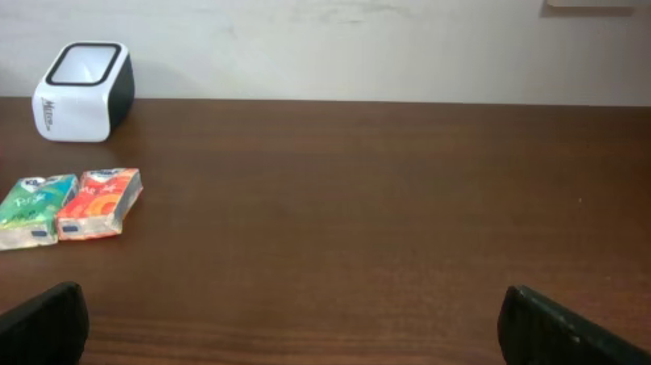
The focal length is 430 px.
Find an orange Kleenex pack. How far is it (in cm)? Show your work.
Location: (88, 218)
Edge pixels: (64, 207), (134, 200)
Apparent size = √((134 - 64)² + (207 - 200)²) = 70 px
Real size ≈ 5.8 cm
Distance from the camera = focal length × real size / apparent size = 430 × 5.8 / 70 = 35.6 cm
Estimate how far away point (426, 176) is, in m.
0.458
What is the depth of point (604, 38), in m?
0.591
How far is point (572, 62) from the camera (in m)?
0.608
